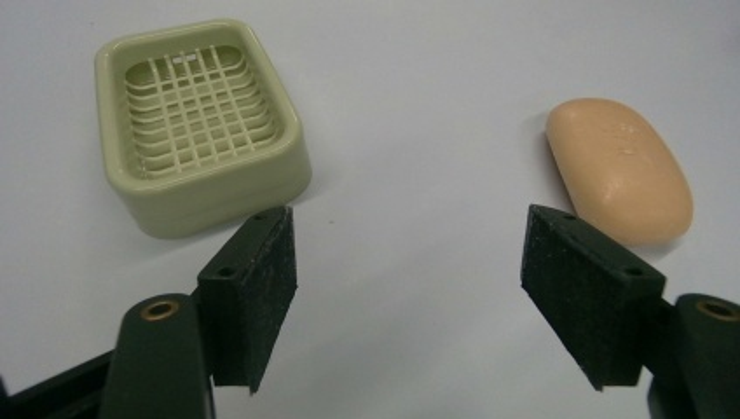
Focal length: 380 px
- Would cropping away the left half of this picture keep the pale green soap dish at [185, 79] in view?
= no
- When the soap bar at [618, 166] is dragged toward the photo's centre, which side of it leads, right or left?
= left
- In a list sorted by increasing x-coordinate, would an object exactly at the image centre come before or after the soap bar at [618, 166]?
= before
